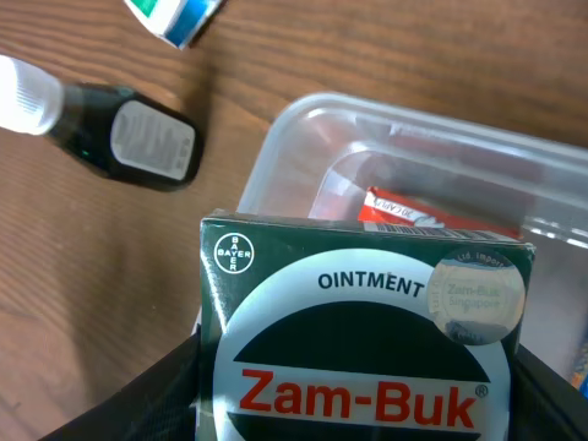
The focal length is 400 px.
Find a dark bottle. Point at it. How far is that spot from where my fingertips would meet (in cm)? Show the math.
Where the fingertips would meet: at (352, 364), depth ≈ 9.5 cm
Dark bottle: at (137, 142), depth ≈ 21.9 cm
Forward = object depth - fingertip depth = 21.9 - 9.5 = 12.4 cm
Right of the fingertips ≈ -11.9 cm
Down from the fingertips ≈ -7.7 cm
Straight-line distance = √(forward² + right² + down²) = √(12.4² + (-11.9)² + (-7.7)²) = 18.8 cm
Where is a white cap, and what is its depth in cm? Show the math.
Location: (15, 92)
Edge pixels: (4, 128), (26, 63)
Size in pixels = √((26 - 4)² + (128 - 63)²) = 69 px
Physical size ≈ 3.0 cm
Depth = focal length · physical size / size in pixels = 400 · 3.0 / 69 = 17.4 cm
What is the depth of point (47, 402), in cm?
28.4
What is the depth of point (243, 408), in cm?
7.4
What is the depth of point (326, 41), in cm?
24.8
